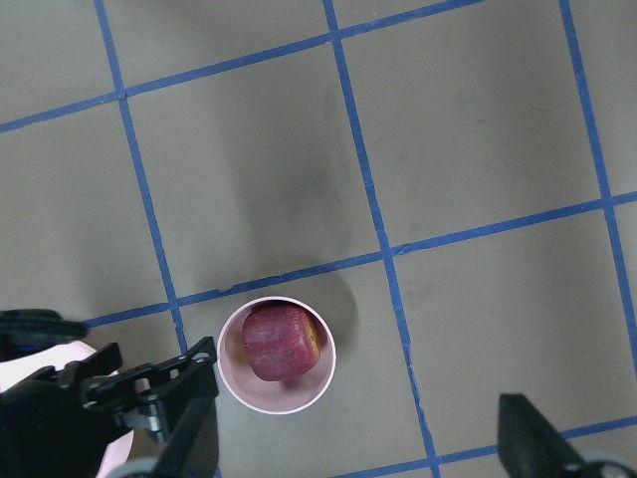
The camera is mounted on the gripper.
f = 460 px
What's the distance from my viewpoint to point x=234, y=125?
Around 49.9 centimeters.
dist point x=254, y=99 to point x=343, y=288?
Around 22.6 centimeters.
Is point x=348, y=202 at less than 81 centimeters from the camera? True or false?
True.
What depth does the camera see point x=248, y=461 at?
Around 52.6 centimeters.
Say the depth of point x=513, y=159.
Around 48.3 centimeters.
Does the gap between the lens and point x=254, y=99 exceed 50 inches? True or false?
False.
